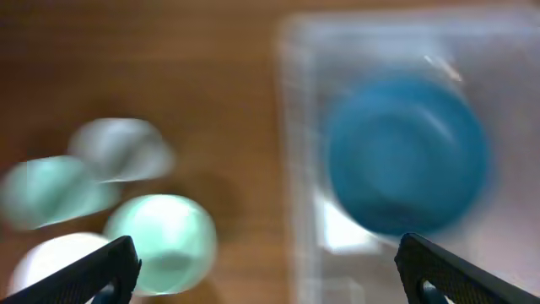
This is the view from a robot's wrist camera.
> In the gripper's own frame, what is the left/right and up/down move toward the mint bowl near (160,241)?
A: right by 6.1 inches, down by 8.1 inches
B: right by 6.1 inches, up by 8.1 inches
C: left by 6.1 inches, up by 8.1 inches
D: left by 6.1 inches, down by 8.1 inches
D
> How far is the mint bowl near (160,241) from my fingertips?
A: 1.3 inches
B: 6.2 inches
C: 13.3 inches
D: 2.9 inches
C
